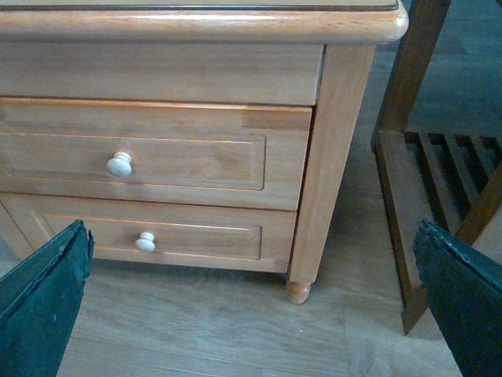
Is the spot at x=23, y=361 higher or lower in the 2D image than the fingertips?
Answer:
The spot at x=23, y=361 is lower in the 2D image.
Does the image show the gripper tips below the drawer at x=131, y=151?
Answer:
Yes.
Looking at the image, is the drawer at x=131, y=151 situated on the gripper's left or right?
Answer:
My answer: left.
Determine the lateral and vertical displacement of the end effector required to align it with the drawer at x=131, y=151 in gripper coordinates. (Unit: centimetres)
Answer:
Move the gripper 9.0 cm to the left and 14.4 cm down.
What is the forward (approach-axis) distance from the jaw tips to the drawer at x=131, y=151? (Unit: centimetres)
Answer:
Something like 27.2 cm.
